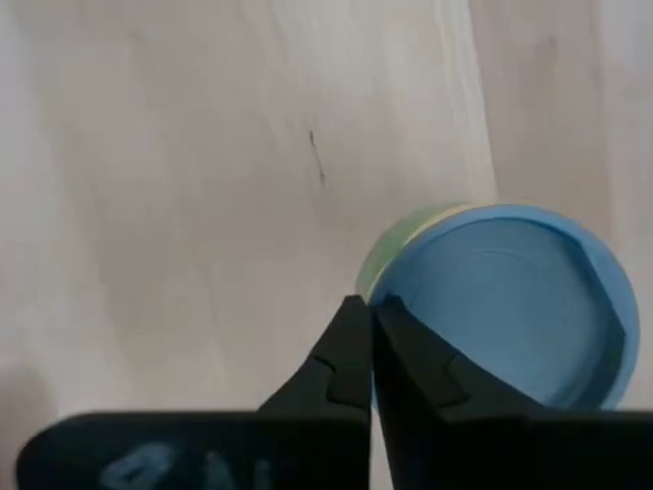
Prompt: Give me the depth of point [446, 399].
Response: ~60 millimetres

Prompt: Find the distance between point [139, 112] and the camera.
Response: ~189 millimetres

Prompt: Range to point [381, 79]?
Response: ~185 millimetres

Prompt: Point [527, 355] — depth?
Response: ~118 millimetres

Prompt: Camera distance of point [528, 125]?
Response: ~188 millimetres

